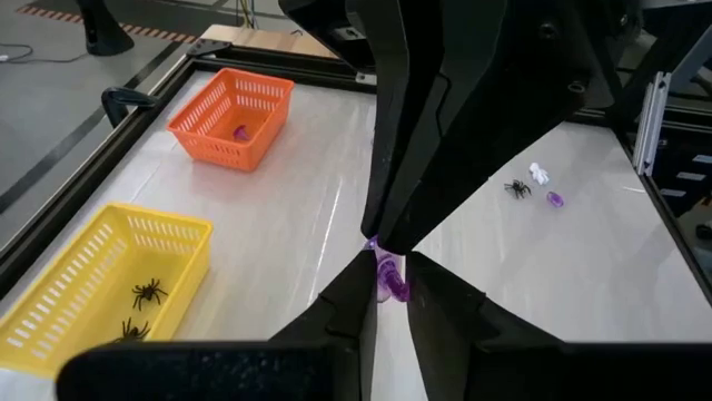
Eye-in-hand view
Is the spider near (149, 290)'s pixel x-coordinate greater than half the image width? -> no
If the photo were flipped horizontally, which side would the spider be on, left or right? -> right
